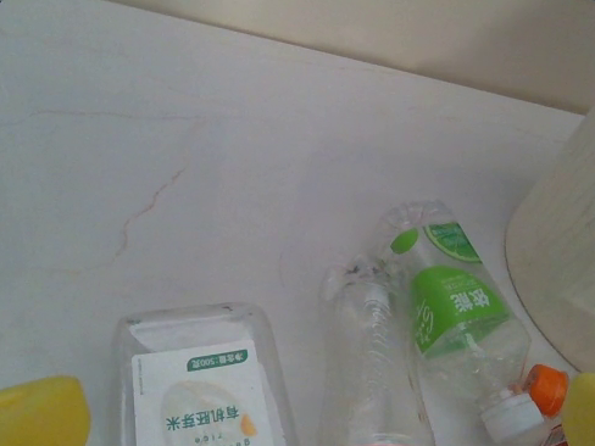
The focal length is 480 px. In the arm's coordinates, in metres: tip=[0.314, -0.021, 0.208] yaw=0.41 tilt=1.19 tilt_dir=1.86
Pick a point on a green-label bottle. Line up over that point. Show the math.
Green-label bottle: pixel (457, 306)
Spot straight below the gripper: below the image
Offset right in the image ≈ 0.122 m
Offset up in the image ≈ 0.117 m
Image right, in the arm's axes = (cos(yaw), sin(yaw)) = (cos(0.41), sin(0.41)) = (0.917, 0.399)
Image up, in the arm's axes = (-sin(yaw), cos(yaw)) = (-0.399, 0.917)
Move = offset right × image right + offset up × image up = 0.122 × (0.917, 0.399) + 0.117 × (-0.399, 0.917) = (0.065, 0.156) m
Goal = tip + move = (0.314, -0.021) + (0.065, 0.156) = (0.379, 0.135) m
Distance to move = √(0.065² + 0.156²) = 0.169 m
Lined up to begin with (within 0.02 m)? 0.169 ≥ 0.02, so no
